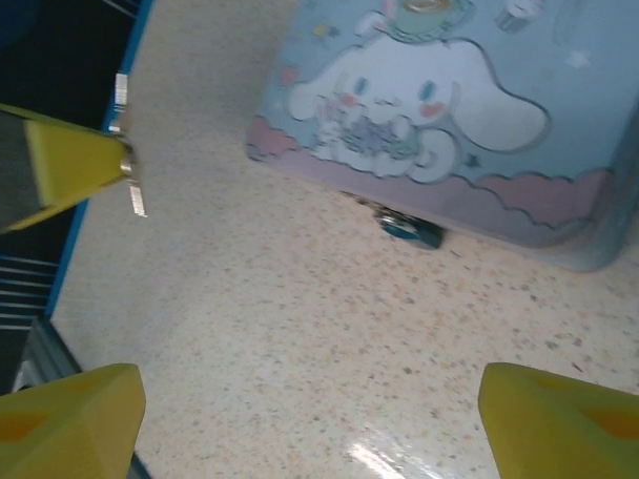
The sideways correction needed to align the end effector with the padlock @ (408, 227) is 5 cm right.
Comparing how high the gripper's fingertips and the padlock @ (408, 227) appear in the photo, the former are lower.
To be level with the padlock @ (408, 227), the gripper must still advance 11 cm.
